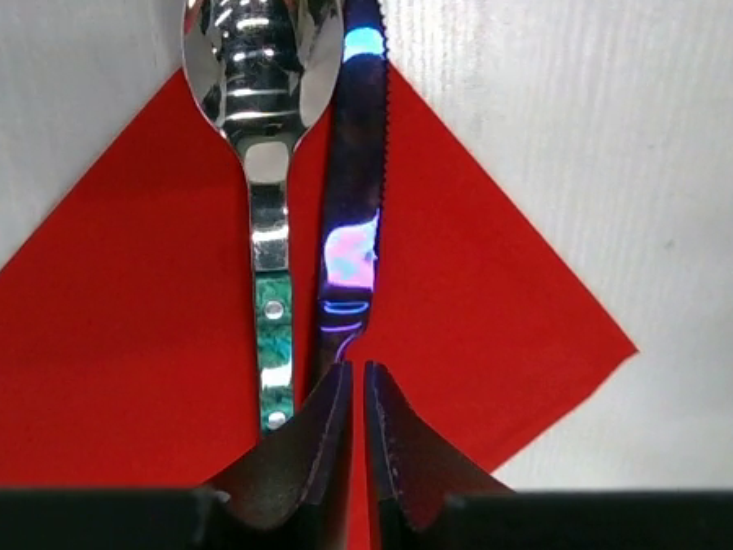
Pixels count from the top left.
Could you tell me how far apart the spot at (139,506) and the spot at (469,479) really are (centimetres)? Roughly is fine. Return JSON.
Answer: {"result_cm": 6}
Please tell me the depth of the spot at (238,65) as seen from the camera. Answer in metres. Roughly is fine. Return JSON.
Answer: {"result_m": 0.16}
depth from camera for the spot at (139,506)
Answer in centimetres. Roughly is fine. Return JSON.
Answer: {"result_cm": 3}
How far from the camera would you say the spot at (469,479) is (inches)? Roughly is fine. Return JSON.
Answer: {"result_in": 3}
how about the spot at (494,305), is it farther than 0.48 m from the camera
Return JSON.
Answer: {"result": false}
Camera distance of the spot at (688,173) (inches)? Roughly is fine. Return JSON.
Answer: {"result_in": 9}
